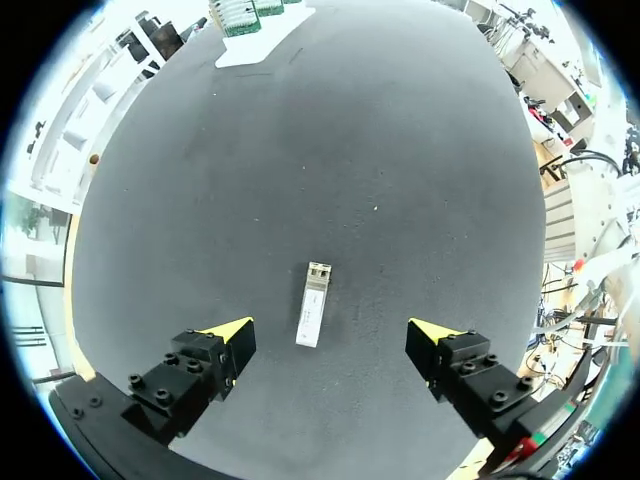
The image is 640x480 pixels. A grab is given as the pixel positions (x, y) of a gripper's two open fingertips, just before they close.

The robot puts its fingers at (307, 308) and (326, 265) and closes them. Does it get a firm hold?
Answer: No

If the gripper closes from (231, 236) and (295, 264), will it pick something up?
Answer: No

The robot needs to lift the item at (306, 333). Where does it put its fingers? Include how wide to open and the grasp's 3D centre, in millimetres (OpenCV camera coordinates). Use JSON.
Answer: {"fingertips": [[286, 300], [341, 310]], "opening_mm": 37, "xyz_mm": [-11, 40, 134]}

